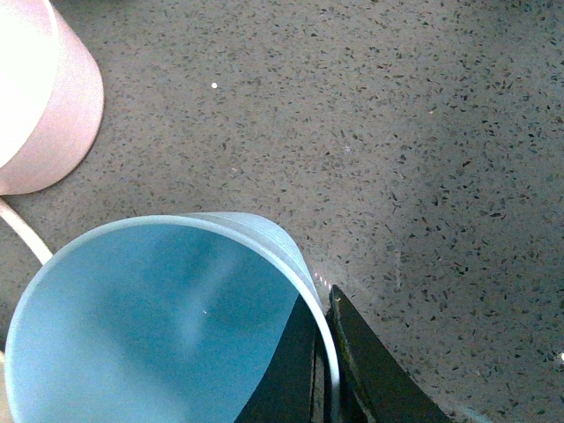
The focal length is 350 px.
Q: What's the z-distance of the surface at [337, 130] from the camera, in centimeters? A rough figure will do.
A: About 17 cm from the camera.
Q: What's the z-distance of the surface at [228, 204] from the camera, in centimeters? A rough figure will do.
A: About 18 cm from the camera.
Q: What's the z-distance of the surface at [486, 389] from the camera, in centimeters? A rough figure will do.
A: About 14 cm from the camera.
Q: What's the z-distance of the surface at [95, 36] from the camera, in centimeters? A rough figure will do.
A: About 21 cm from the camera.
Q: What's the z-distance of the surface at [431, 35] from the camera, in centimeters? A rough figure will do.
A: About 17 cm from the camera.
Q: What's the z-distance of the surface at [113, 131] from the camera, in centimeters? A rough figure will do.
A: About 20 cm from the camera.
